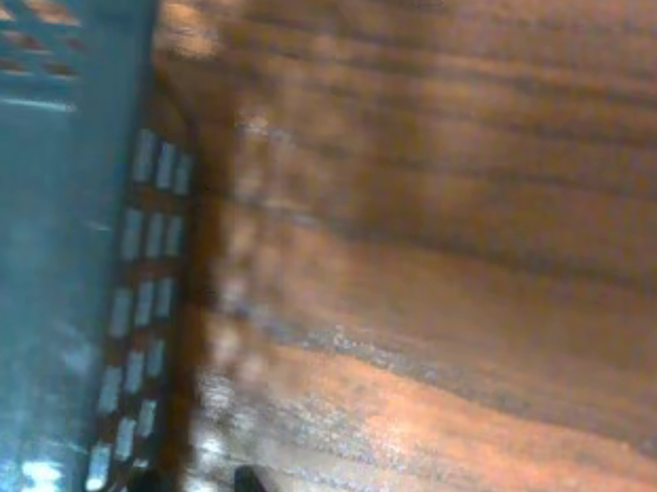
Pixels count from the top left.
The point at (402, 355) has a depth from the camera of fifteen centimetres.
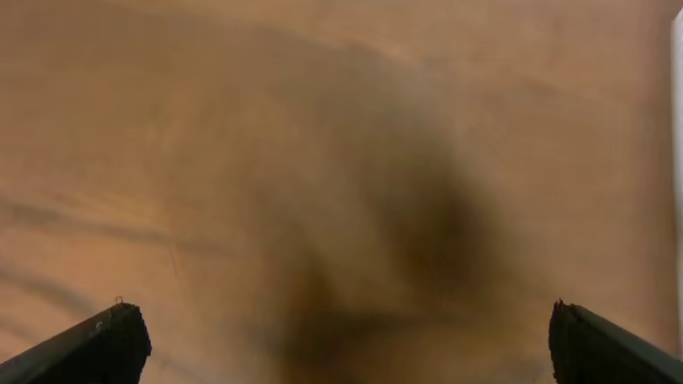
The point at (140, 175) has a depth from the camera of twenty-eight centimetres.
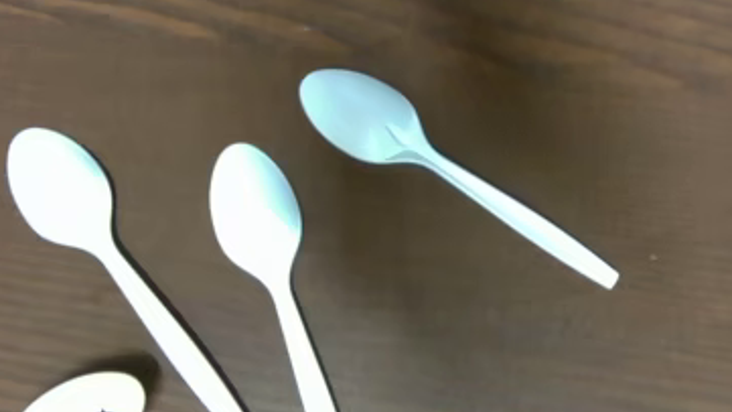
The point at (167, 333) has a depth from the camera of twenty-nine centimetres.
